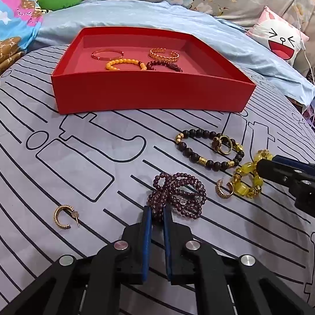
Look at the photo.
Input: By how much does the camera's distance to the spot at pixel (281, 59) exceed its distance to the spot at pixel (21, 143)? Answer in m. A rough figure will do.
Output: roughly 0.65 meters
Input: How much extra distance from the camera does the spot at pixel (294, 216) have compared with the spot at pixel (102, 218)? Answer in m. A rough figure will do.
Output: roughly 0.03 meters
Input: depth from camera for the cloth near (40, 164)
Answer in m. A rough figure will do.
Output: roughly 0.13 meters
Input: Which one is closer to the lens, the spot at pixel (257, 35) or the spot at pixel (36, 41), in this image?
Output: the spot at pixel (36, 41)
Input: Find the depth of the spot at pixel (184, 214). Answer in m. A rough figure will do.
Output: roughly 0.13 meters
